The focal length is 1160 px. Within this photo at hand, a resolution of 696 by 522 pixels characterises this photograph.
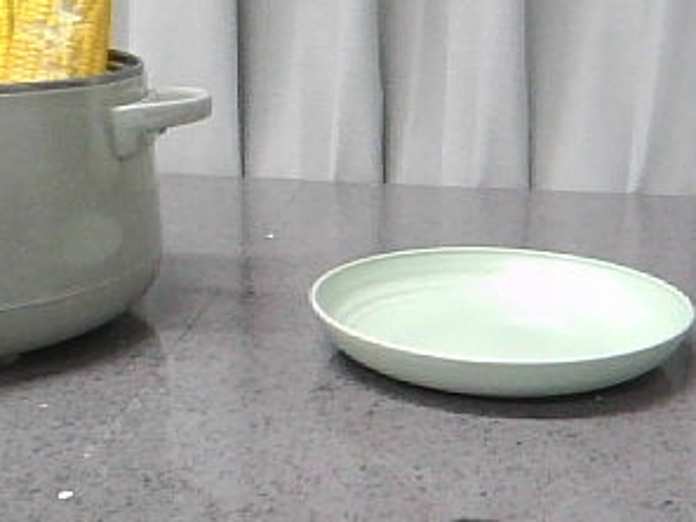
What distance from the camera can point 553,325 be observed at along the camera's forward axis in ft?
2.000

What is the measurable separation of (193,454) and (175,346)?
0.431ft

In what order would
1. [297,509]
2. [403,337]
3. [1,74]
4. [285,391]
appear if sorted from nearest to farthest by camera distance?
[297,509]
[285,391]
[403,337]
[1,74]

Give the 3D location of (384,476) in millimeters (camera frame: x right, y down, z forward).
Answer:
(14, 85, 454)

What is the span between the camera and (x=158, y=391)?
21.25 inches

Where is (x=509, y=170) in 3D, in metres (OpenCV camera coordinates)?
(0.139, -0.078, 0.999)

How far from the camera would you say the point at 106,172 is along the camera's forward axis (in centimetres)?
56.4

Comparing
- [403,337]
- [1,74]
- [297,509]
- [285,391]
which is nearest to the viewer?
[297,509]

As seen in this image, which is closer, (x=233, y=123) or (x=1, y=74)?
(x=1, y=74)

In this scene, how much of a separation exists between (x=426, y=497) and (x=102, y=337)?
9.40 inches

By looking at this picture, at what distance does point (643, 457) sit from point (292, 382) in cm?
17.0

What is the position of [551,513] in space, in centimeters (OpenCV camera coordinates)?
(7.5, 9.4, 42.5)

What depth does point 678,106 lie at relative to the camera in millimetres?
965

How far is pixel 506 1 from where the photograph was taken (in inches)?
37.51

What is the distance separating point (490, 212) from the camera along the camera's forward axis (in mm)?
906

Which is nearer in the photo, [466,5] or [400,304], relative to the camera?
[400,304]

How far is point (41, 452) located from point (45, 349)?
0.121 meters

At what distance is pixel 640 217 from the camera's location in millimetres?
903

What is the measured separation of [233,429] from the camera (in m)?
0.499

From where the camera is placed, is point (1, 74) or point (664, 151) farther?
point (664, 151)

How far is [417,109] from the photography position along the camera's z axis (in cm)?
100.8

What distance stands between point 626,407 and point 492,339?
0.091 m

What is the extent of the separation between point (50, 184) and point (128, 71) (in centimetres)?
8.2
